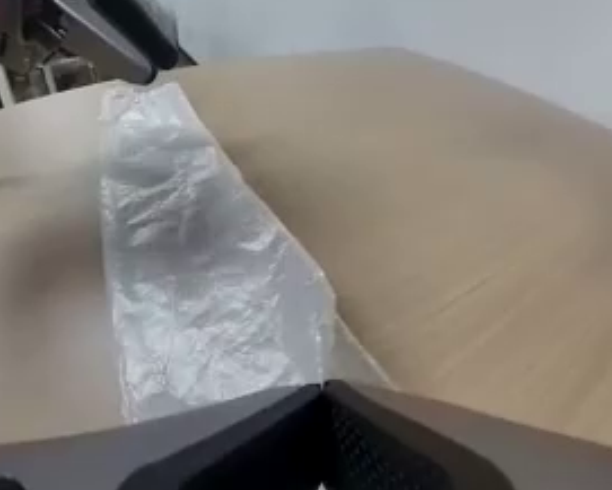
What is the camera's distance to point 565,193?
27.1 centimetres

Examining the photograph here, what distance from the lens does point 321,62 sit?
0.599 m

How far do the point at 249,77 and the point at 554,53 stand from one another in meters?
0.542

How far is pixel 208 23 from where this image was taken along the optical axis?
2.189 m

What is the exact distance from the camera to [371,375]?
156mm

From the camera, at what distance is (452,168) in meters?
0.299

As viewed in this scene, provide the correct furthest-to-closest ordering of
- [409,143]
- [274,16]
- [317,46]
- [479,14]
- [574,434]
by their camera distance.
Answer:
[274,16] > [317,46] > [479,14] > [409,143] > [574,434]

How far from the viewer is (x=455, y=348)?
16.4 centimetres

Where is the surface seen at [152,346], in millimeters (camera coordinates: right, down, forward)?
(-79, 54, 169)

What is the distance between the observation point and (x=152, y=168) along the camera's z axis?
292 millimetres

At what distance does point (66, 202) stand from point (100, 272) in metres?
0.102

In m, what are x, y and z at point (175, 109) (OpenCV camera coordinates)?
(-0.167, -0.167, 0.393)

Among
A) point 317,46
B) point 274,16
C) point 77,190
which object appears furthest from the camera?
point 274,16

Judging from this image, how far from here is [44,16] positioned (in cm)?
19.4

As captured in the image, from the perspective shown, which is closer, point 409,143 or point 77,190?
point 77,190

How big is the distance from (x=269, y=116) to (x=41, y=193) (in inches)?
10.00

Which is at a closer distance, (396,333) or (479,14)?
(396,333)

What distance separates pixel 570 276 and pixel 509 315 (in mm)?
67

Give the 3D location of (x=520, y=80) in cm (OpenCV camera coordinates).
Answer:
(41.5, -31.2, 53.7)

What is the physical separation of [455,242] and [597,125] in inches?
18.09

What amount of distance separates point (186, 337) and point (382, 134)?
28.4cm

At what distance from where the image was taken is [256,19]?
1499mm

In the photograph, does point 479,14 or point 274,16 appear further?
point 274,16
